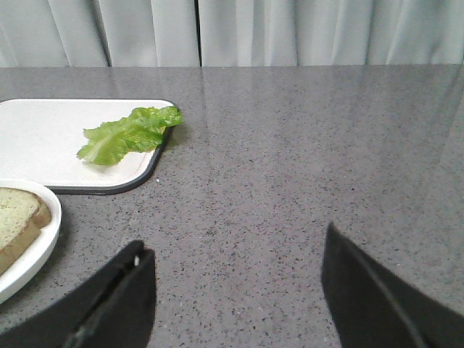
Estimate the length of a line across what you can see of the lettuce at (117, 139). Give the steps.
Actual span ≈ 14.6 cm
Opposite edges: (78, 156), (180, 114)
Span in the image = √((180 − 78)² + (156 − 114)²) = 110 px
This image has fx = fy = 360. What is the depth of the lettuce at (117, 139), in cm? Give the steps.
Depth = focal length × actual span / span in the image = 360 × 14.6 / 110 = 47.8 cm
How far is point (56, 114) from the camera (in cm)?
56.4
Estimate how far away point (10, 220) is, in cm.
33.7
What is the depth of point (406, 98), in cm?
59.7
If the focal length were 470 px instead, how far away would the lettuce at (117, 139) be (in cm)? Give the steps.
Depth = focal length × actual span / span in the image = 470 × 14.6 / 110 = 62.4 cm
